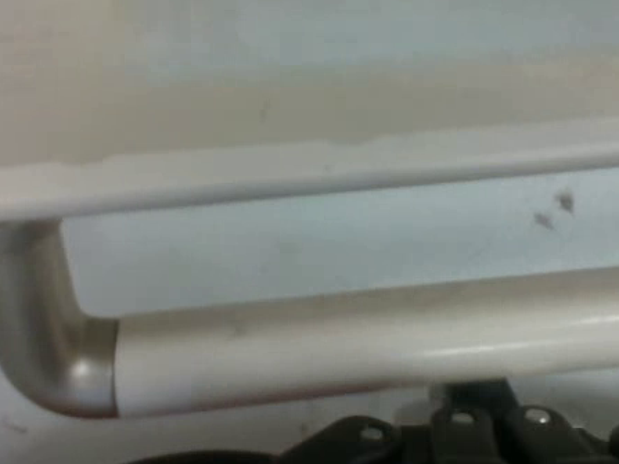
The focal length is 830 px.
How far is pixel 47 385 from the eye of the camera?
0.532 feet

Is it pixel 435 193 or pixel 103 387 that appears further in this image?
pixel 435 193

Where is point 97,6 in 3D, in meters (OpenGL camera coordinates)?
(-0.048, 0.051, -0.192)

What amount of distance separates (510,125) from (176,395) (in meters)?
0.083

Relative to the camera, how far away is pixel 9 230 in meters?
0.146

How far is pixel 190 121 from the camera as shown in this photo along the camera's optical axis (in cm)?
14.9

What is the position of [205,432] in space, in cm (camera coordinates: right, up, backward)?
(-3.3, -6.5, -27.0)

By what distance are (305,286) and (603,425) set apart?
108mm

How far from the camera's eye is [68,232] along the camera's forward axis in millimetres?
301

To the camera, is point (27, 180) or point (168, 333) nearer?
point (27, 180)

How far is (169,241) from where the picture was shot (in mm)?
300

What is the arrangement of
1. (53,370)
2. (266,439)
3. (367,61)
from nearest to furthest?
(53,370) < (266,439) < (367,61)

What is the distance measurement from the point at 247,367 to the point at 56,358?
3.7cm

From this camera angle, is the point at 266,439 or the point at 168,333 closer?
the point at 168,333

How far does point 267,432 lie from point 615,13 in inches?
8.60

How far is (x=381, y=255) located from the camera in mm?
298

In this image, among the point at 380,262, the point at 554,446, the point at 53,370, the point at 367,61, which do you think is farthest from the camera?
the point at 367,61

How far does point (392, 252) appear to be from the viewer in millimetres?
298

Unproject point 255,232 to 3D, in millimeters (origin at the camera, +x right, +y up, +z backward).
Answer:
(-19, 0, -302)

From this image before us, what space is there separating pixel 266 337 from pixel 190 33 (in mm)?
195

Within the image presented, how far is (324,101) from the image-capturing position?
151 mm

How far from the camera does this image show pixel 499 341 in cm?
16.7

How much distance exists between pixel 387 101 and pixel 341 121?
1.0cm
